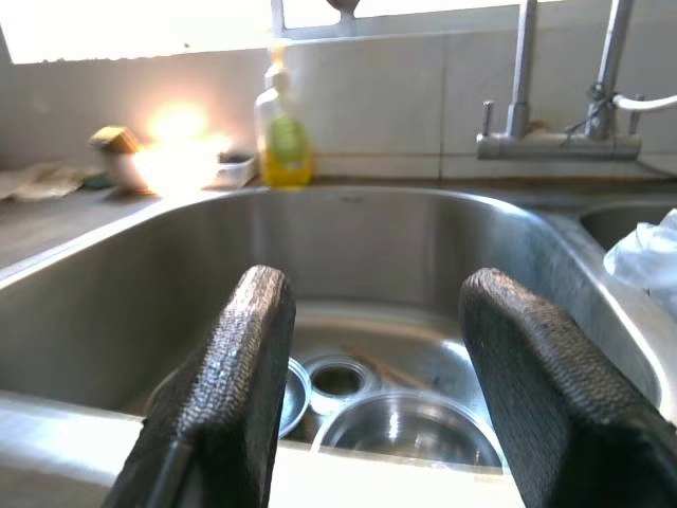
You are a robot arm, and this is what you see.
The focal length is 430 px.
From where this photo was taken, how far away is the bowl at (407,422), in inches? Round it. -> Approximately 16 in.
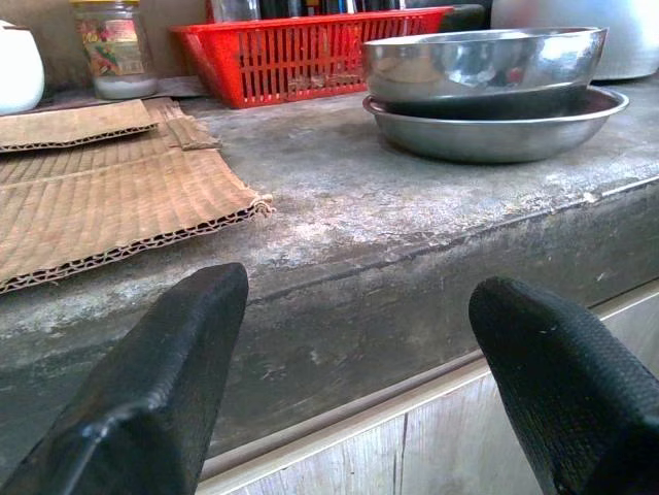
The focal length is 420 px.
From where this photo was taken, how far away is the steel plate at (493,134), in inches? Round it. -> Approximately 9 in.
